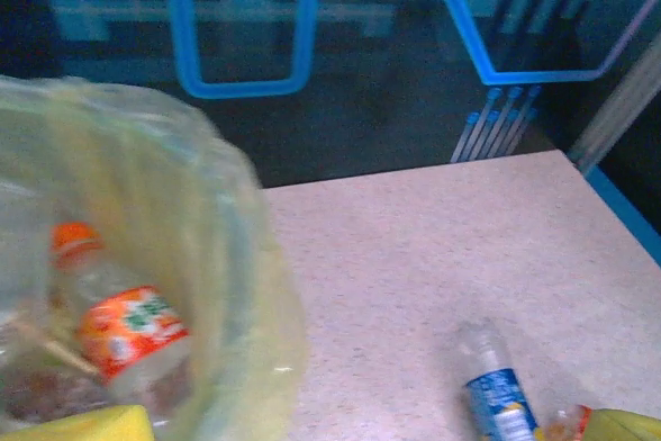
If some code reports x(the blue-labelled bottle at x=500, y=412) > x(the orange-labelled bottle at x=129, y=332) for this photo, which way across the image, left or right, does its x-axis run? Format: JSON
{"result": "right"}
If a tool must reach the orange-labelled bottle at x=129, y=332 from the side not facing the blue-labelled bottle at x=500, y=412, is that left or right, from the camera's view? Format: JSON
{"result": "left"}
From the middle of the image, which direction, left or right, should a sideways sweep go so that it meets the bin at x=225, y=281 on its way to the border? Format: JSON
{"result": "left"}
When painting this scene from back to front, would the blue-labelled bottle at x=500, y=412 be painted before the orange-labelled bottle at x=129, y=332? Format: JSON
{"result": "yes"}
